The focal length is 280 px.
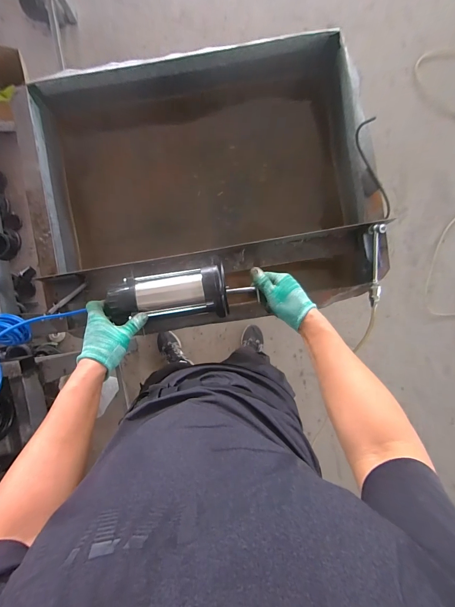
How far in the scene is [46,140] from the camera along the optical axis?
66.0cm

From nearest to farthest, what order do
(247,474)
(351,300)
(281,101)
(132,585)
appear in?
(132,585) → (247,474) → (281,101) → (351,300)

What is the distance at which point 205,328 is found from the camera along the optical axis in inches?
55.03

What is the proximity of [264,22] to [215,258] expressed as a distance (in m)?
1.563

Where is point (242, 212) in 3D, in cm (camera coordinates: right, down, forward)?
(3.9, -25.6, 82.2)

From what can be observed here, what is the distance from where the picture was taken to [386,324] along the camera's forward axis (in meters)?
1.391

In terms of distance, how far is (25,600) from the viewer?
167mm

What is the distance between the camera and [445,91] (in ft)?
4.487

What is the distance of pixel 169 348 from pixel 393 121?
1494 millimetres

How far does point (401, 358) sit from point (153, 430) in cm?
141.4

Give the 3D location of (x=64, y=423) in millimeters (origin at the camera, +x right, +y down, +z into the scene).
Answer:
(-233, 173, 378)

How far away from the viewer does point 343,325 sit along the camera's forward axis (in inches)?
56.22

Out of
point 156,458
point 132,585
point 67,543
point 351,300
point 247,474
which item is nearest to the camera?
point 132,585

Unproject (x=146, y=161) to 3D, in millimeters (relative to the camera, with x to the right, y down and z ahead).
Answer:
(-222, -379, 771)

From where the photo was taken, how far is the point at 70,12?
4.336 feet

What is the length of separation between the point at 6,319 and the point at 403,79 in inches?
70.91

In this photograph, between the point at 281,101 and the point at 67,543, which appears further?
the point at 281,101

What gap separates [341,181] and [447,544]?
0.707m

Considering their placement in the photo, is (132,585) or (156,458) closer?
(132,585)

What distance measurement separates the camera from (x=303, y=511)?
204 millimetres

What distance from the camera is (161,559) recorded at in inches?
7.02

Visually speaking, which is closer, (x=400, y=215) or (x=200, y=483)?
(x=200, y=483)

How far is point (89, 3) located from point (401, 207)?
171.7 centimetres
